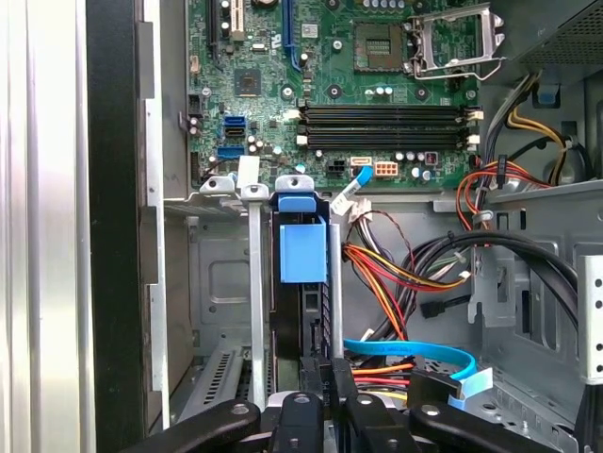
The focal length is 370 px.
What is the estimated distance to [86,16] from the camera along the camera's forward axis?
0.144m

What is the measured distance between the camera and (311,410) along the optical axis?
10.6 centimetres

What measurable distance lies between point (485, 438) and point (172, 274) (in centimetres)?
21.9

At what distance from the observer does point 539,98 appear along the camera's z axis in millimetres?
333

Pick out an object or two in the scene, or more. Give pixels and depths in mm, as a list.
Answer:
- disk (301, 250): 167 mm

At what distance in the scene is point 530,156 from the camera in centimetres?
33.3

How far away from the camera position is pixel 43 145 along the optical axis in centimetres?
31.0

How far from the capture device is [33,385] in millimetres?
309

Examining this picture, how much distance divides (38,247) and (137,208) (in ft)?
0.748

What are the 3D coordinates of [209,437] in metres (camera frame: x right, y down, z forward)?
(-0.023, 0.052, 0.094)

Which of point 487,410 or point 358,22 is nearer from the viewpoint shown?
point 487,410

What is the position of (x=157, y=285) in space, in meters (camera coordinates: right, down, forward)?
(-0.059, 0.022, 0.153)

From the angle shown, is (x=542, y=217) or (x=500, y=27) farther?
(x=500, y=27)

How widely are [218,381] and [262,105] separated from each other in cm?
21.2

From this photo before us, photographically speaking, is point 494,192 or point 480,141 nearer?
point 494,192

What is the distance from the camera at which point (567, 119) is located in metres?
0.335

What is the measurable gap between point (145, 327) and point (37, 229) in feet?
0.753

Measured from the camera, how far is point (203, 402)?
0.210 metres
